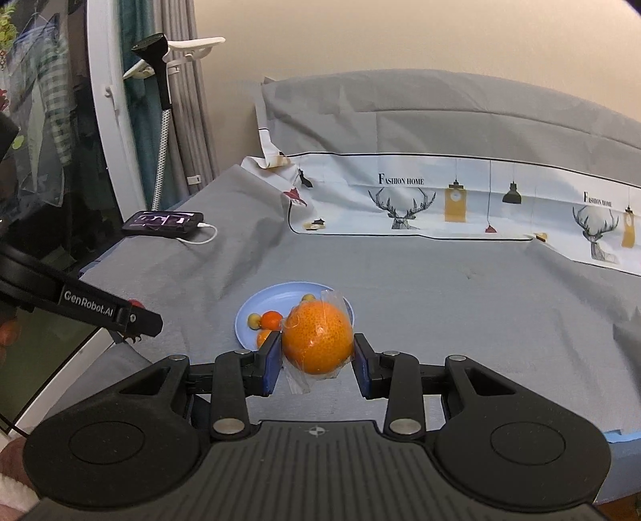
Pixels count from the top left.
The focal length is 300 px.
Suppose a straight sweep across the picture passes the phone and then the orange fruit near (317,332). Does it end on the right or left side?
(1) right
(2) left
1
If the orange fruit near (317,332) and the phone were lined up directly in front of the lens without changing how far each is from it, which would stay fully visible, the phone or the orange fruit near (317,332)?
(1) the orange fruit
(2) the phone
1
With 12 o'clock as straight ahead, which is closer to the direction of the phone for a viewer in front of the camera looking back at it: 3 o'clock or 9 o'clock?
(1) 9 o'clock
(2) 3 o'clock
2
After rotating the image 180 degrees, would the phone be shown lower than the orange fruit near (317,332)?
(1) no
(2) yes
2
